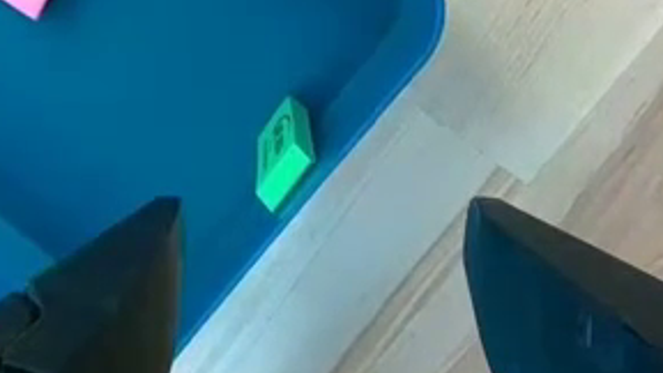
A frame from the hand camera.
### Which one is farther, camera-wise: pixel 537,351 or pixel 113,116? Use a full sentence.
Looking at pixel 537,351 and pixel 113,116, the one further back is pixel 113,116.

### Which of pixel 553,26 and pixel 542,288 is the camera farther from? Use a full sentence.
When pixel 553,26 and pixel 542,288 are compared by camera distance, the farther is pixel 553,26.

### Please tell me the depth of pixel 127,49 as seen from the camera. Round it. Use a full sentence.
Relative to the camera, pixel 127,49 sits at a depth of 26 cm.

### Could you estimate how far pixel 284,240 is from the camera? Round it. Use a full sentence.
Pixel 284,240 is at a depth of 27 cm.

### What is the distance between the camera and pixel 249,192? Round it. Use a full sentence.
The range from the camera to pixel 249,192 is 27 cm.

